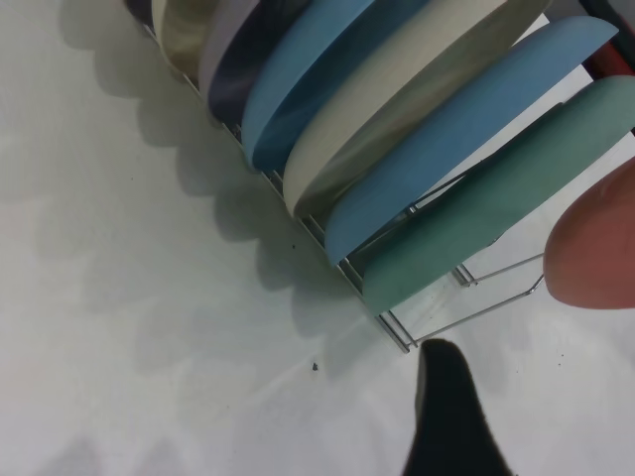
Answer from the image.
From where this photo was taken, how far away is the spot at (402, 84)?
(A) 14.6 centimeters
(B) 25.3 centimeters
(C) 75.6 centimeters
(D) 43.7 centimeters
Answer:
B
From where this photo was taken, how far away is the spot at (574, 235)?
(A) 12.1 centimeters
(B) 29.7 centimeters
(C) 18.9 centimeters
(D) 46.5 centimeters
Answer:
B
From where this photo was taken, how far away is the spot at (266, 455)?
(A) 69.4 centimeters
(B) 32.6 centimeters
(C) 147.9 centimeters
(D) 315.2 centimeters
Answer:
B
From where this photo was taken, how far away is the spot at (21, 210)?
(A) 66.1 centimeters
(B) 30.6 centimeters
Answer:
B
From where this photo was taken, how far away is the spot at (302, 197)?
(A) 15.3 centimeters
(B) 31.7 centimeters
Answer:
B
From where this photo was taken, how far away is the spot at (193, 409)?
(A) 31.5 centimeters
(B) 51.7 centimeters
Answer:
A
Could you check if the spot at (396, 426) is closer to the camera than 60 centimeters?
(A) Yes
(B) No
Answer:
A
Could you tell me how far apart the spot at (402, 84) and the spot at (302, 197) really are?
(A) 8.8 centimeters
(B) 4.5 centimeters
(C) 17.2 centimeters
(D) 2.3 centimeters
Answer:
A
